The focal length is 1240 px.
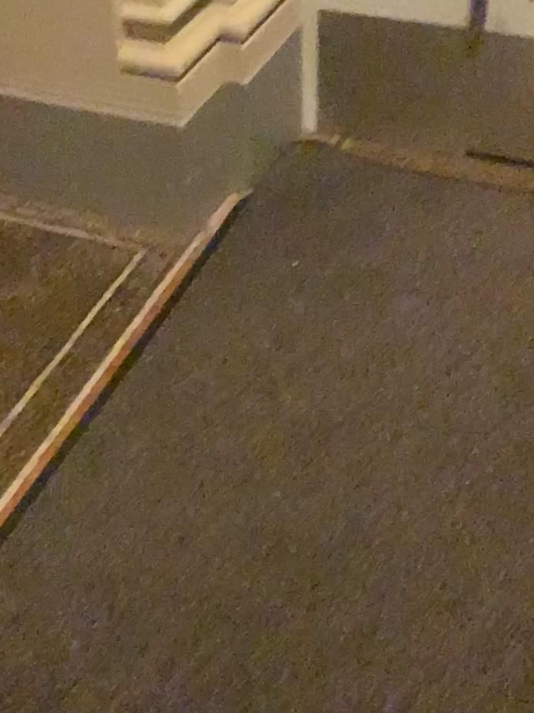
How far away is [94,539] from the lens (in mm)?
2054

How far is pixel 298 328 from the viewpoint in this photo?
8.19 feet

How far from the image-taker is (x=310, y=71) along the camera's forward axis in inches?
119

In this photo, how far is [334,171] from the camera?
2972 millimetres

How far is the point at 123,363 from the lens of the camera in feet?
7.93

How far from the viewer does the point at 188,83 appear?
2.63m

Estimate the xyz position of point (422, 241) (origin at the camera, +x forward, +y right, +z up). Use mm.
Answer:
(2746, 339, 253)

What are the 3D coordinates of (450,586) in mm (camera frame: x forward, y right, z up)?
(1976, 292, -365)

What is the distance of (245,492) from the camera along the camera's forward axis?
7.02 feet

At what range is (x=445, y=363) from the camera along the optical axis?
241 cm

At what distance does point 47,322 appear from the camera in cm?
253
